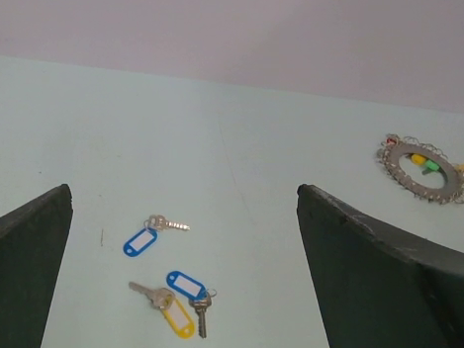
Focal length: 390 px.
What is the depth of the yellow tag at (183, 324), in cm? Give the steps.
Physical size ≈ 3.8 cm
Endpoints: (170, 306), (191, 336)
Size in pixels = √((191 - 170)² + (336 - 306)²) = 37 px
Distance from the camera = focal length · physical size / size in pixels = 390 · 3.8 / 37 = 40.1 cm
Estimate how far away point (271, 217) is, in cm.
55.0
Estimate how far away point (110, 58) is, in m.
0.733
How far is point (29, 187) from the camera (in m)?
0.511
